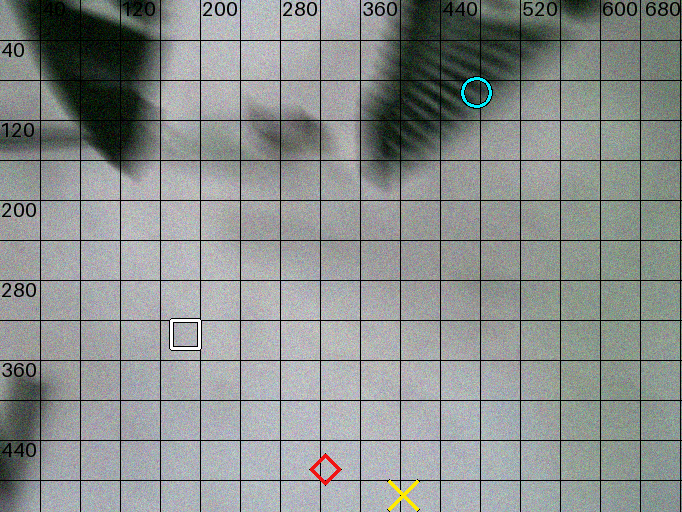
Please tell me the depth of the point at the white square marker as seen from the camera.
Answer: approximately 14.0 centimeters
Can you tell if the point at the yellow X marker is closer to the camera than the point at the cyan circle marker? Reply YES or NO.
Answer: NO
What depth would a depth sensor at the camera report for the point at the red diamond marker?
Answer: approximately 13.7 centimeters
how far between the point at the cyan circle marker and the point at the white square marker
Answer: approximately 10.2 centimeters
